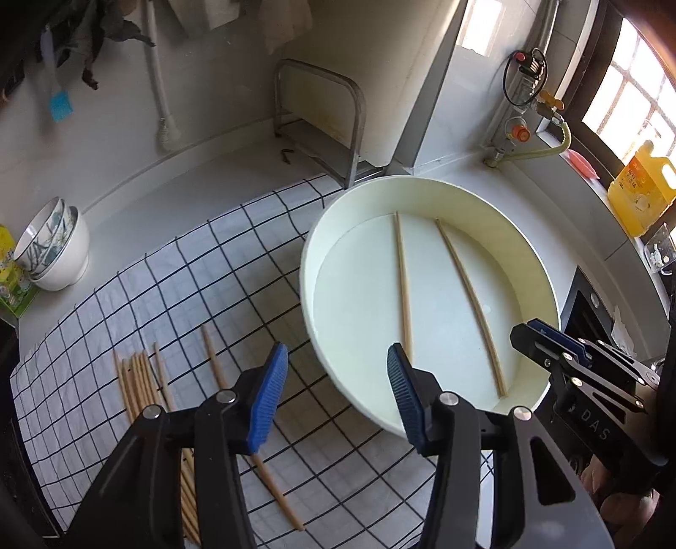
Please report the distance between the lens and the checked cloth located at column 177, row 287. Answer: 26.7 cm
Please report the distance between the lens and the basin located at column 532, row 262. Answer: 25.7 cm
Please report the distance between the lens and the loose chopsticks located at column 143, row 380. Answer: 20.8 cm
Please report the distance between the lens and the spot at pixel column 159, row 265. Answer: 26.1 cm
